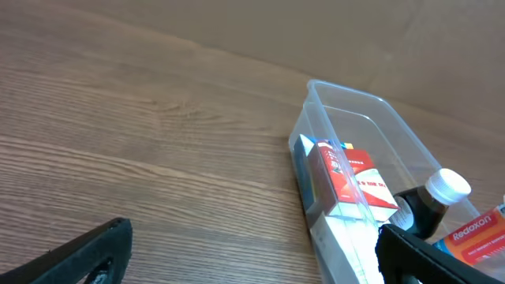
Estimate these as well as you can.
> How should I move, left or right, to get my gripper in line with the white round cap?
Right
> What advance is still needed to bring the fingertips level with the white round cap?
0.123 metres
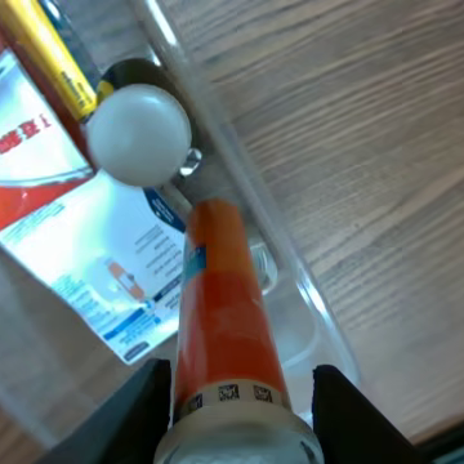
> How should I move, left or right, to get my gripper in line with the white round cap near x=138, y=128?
Left
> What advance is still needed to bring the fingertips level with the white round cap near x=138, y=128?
0.050 metres
